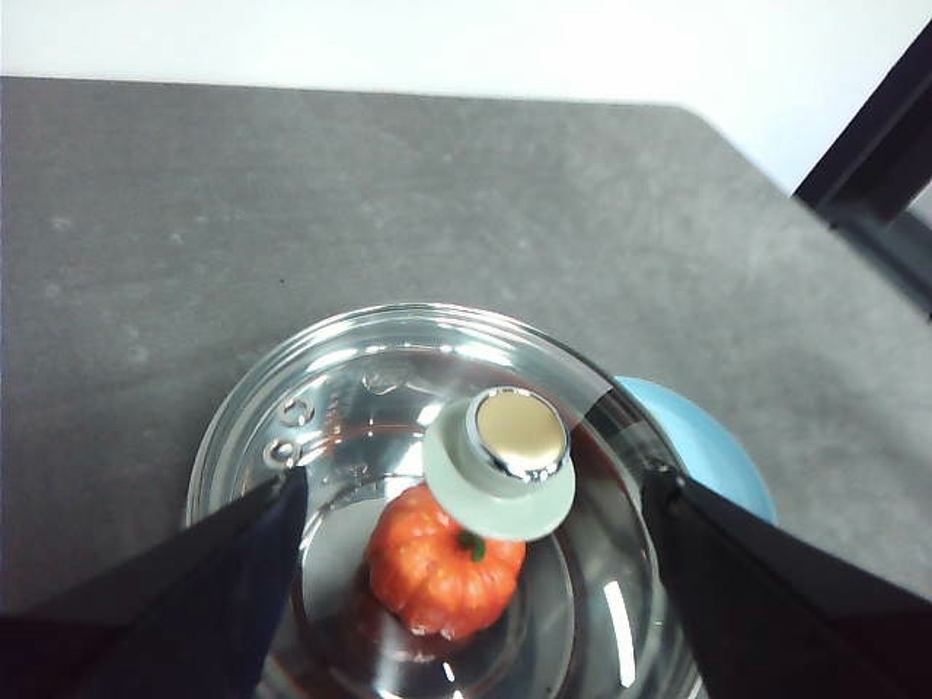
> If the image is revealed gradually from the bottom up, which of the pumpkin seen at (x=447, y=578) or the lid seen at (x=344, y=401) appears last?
the lid
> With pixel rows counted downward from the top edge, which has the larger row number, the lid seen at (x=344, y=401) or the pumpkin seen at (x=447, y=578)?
the pumpkin
